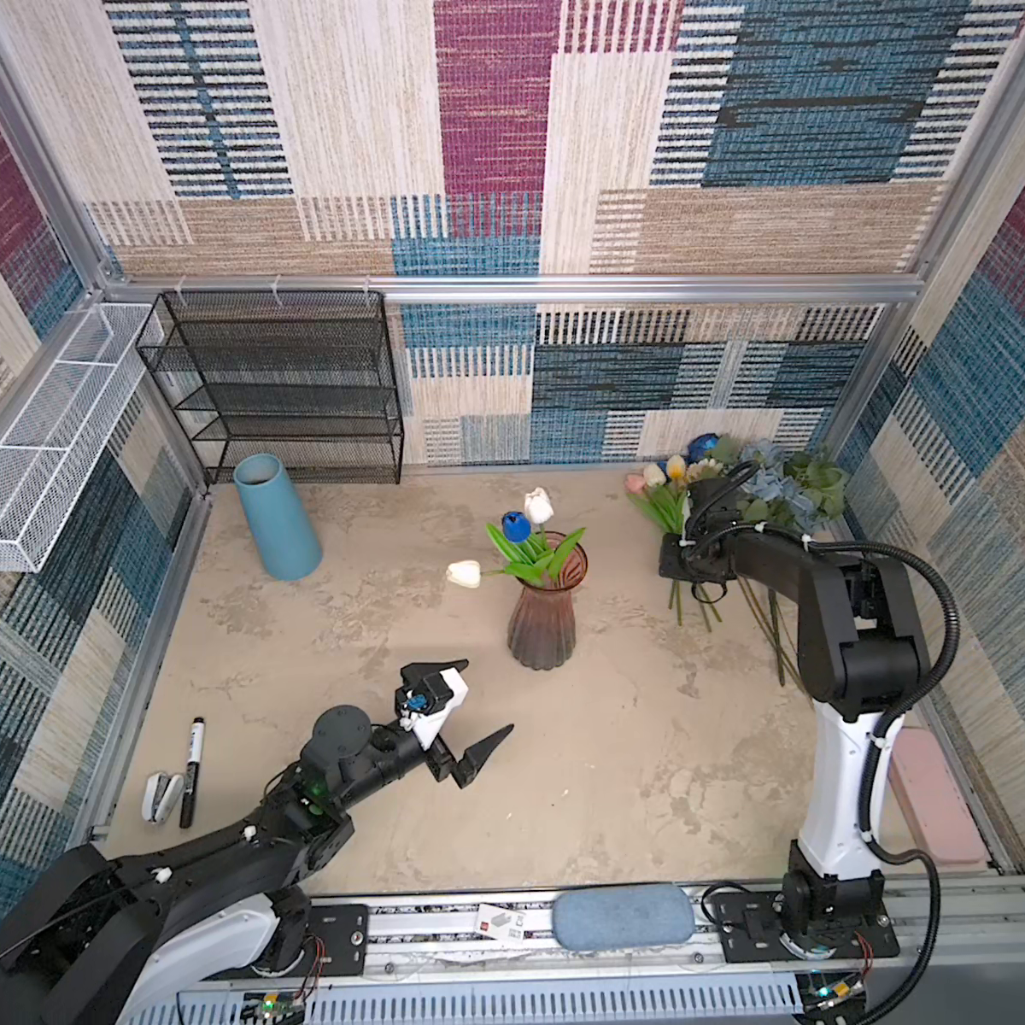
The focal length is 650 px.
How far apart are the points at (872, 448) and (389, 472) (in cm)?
84.1
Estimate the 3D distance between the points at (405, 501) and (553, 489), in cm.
27.6
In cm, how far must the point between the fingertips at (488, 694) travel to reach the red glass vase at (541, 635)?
26.5
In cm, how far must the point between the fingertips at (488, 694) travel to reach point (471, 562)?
15.9
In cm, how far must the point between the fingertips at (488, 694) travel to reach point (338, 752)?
21.6
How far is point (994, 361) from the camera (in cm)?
85.2
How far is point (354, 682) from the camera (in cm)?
96.4
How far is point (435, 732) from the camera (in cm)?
68.7
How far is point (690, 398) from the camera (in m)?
1.184
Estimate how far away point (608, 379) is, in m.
1.142
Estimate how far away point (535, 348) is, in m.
1.091
